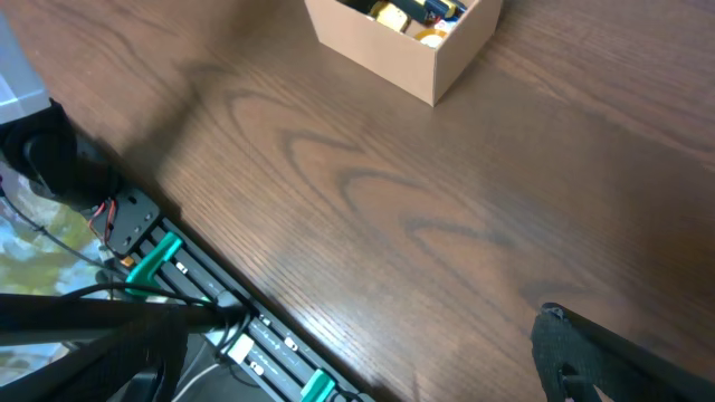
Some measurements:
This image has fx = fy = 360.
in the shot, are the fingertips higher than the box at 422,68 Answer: no
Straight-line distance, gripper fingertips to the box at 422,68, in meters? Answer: roughly 0.351 m
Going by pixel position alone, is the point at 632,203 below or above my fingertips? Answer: above
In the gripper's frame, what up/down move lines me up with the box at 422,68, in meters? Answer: 0.038 m up
